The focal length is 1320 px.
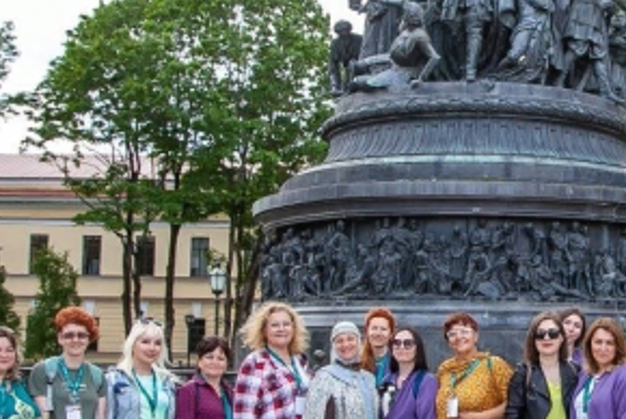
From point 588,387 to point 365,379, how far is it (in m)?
1.35

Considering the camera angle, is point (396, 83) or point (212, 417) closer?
point (212, 417)

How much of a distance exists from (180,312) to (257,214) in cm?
4282

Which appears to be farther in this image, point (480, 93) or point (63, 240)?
point (63, 240)

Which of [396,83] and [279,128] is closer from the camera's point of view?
[396,83]

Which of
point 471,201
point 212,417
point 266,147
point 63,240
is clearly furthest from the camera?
point 63,240

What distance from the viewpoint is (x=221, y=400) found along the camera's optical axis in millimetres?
8171

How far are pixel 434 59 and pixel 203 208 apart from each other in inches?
867

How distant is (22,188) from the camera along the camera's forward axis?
60778mm

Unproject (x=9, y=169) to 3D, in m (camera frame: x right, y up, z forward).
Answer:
(-14.91, 1.99, 66.64)

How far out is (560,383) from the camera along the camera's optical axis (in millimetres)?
7840

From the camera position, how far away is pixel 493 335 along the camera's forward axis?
50.5 feet

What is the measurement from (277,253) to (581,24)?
214 inches

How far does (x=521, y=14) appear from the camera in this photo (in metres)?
18.2

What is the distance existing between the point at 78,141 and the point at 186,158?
372cm

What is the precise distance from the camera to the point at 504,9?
1807 centimetres

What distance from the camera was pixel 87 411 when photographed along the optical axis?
748cm

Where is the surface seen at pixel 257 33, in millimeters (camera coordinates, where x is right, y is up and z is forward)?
(-1589, 5149, 38752)

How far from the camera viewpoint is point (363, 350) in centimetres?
825

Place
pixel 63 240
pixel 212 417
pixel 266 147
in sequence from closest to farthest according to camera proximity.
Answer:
pixel 212 417, pixel 266 147, pixel 63 240

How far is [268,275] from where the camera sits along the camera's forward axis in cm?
1824

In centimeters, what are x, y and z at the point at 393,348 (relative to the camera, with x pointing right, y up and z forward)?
(51, -87, 822)

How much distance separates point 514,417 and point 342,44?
12.7 meters
